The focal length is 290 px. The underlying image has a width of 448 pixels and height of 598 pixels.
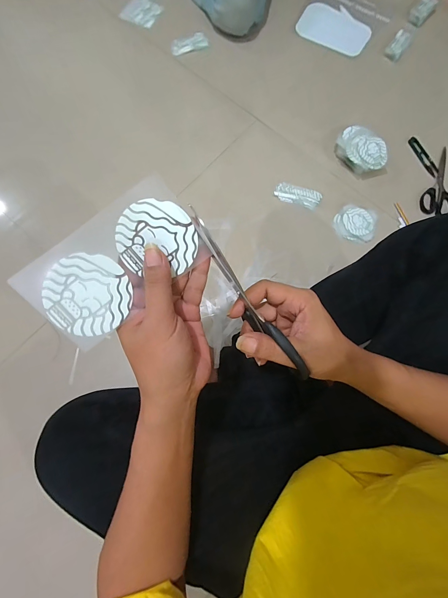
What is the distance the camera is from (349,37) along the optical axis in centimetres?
80.5

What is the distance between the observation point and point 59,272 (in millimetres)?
229

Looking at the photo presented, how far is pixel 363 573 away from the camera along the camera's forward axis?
9.64 inches

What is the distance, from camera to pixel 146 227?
0.781ft

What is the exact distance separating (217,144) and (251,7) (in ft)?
1.20

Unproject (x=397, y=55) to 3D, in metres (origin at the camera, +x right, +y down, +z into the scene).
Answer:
(0.475, -0.666, 0.783)

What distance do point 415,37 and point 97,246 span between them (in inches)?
45.58

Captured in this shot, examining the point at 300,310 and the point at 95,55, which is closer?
the point at 300,310

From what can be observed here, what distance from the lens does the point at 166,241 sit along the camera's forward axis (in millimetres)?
245

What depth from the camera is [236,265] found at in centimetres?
64.6

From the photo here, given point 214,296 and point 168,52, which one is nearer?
point 214,296

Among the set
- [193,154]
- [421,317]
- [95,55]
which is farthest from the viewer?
[95,55]

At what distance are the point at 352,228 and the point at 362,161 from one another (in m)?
0.16

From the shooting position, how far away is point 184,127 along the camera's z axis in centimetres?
70.3

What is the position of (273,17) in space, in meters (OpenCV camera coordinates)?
(0.143, -0.807, 0.818)

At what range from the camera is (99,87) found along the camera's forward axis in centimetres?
72.6

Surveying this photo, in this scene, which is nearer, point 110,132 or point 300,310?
point 300,310

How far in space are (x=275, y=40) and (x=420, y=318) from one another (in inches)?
34.55

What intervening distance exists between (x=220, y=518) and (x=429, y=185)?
2.685 ft

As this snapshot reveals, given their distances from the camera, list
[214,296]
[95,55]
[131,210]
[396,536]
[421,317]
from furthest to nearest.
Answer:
[95,55], [214,296], [421,317], [396,536], [131,210]

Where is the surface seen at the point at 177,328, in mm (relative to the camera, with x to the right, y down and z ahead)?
(-38, 24, 236)

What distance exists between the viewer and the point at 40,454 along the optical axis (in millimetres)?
355

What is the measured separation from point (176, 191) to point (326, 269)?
0.39 metres
